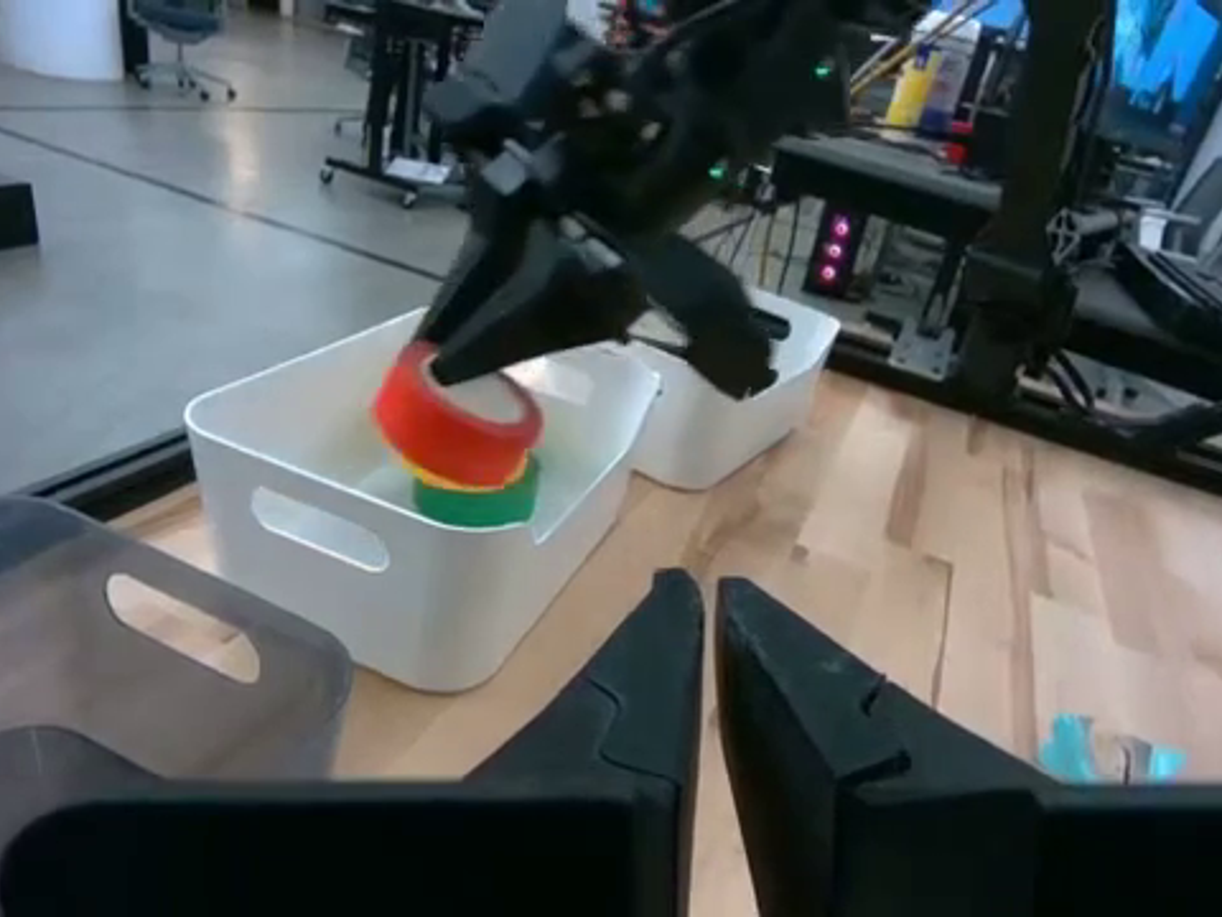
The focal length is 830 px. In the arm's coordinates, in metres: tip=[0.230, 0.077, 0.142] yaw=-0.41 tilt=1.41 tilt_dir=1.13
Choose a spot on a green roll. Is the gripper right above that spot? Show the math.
Green roll: pixel (479, 505)
Going straight down, the gripper lands: below the picture
Error right in the picture ~ -0.057 m
Error up in the picture ~ 0.248 m
Picture right, in the arm's axes = (cos(yaw), sin(yaw)) = (cos(-0.41), sin(-0.41)) = (0.917, -0.399)
Picture up, in the arm's axes = (-sin(yaw), cos(yaw)) = (0.399, 0.917)
Move = error right * picture right + error up * picture up = -0.057 * (0.917, -0.399) + 0.248 * (0.399, 0.917) = (0.047, 0.250) m
Target = tip + move = (0.230, 0.077) + (0.047, 0.250) = (0.277, 0.327) m
Length of the move = sqrt(0.047**2 + 0.250**2) = 0.254 m
Lined up (within 0.02 m)? 0.254 >= 0.02, so no
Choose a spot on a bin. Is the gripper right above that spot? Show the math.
Bin: pixel (423, 546)
Going straight down, the gripper lands: below the picture
Error right in the picture ~ -0.064 m
Error up in the picture ~ 0.147 m
Picture right, in the arm's axes = (cos(yaw), sin(yaw)) = (cos(-0.41), sin(-0.41)) = (0.917, -0.399)
Picture up, in the arm's axes = (-sin(yaw), cos(yaw)) = (0.399, 0.917)
Move = error right * picture right + error up * picture up = -0.064 * (0.917, -0.399) + 0.147 * (0.399, 0.917) = (0.000, 0.160) m
Target = tip + move = (0.230, 0.077) + (0.000, 0.160) = (0.230, 0.237) m
Length of the move = sqrt(0.000**2 + 0.160**2) = 0.160 m
Lined up (within 0.02 m)? 0.160 >= 0.02, so no
